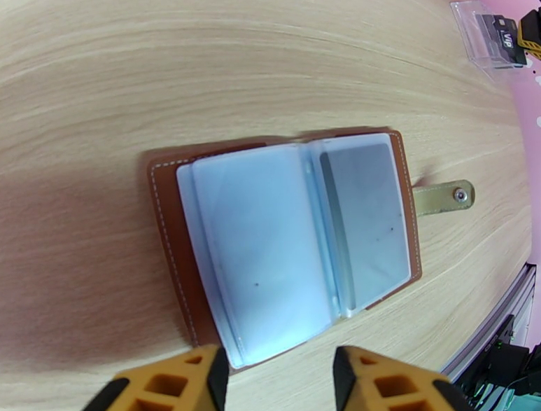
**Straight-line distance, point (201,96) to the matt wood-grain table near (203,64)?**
About 18 millimeters.

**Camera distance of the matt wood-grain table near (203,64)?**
Somewhere near 131 millimeters.

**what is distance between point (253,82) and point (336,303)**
The distance is about 123 millimeters.

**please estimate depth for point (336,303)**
That's 147 millimeters.

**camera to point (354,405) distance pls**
I'd say 67 millimeters.

